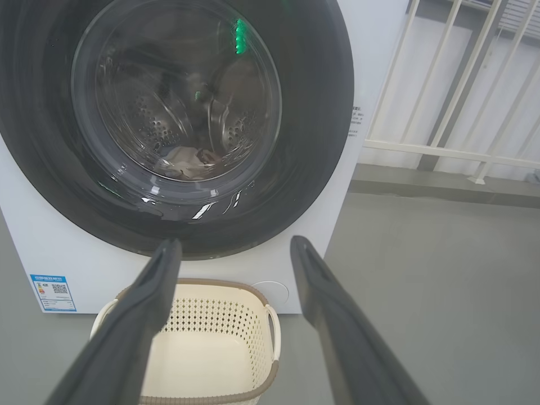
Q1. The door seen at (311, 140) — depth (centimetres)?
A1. The door seen at (311, 140) sits about 38.2cm away.

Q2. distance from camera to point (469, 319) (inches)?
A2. Roughly 29.1in from the viewpoint.

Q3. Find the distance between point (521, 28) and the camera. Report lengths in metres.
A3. It's about 1.215m away.

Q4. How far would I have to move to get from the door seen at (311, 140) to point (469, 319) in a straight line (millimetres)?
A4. Just about 697mm.

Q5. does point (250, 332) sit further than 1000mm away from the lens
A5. no

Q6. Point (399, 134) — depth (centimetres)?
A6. The depth is 142.6cm.

